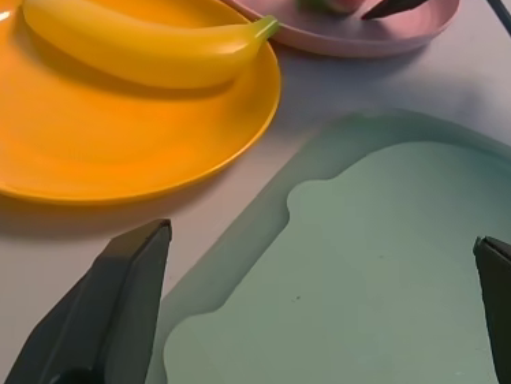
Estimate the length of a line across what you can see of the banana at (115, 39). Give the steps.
Physical span ≈ 13.4 cm
Edge pixels: (31, 28), (254, 57)
Apparent span = sqrt((254 - 31)^2 + (57 - 28)^2) = 225 px
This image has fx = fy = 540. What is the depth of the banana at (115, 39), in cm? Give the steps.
Depth = focal length * physical span / apparent span = 540 * 13.4 / 225 = 32.2 cm
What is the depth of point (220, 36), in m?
0.313
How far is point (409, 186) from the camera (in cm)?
29.5
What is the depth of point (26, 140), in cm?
27.7
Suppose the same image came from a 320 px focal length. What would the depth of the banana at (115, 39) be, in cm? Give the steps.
Depth = focal length * physical span / apparent span = 320 * 13.4 / 225 = 19.1 cm
